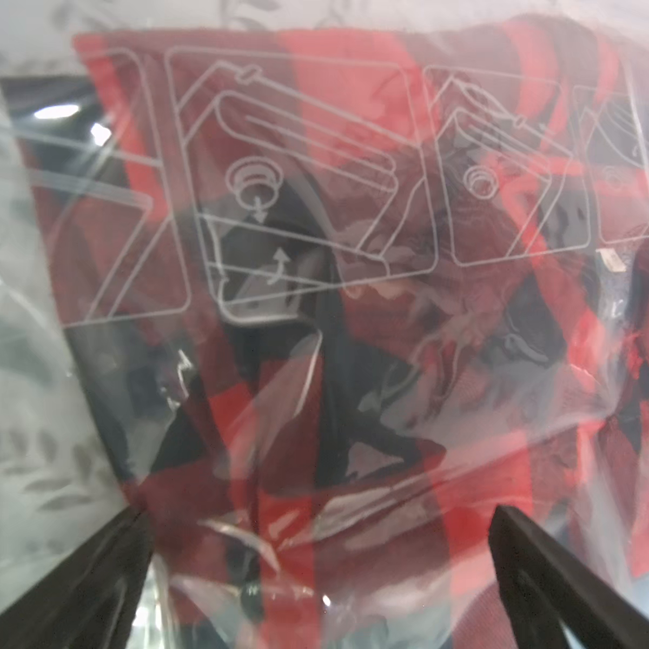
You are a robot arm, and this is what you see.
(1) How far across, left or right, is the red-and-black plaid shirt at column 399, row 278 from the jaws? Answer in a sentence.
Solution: The lateral move that lines the hand up with the red-and-black plaid shirt is 0.9 inches right.
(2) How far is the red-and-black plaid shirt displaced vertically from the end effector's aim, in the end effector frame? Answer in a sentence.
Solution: In the gripper's frame, the red-and-black plaid shirt sits relative to its pointing line, up or down, at 1.9 inches up.
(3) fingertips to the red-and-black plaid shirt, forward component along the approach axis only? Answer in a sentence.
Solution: The red-and-black plaid shirt lies ahead of the gripper tips, along the gripper axis, by 1.7 inches.
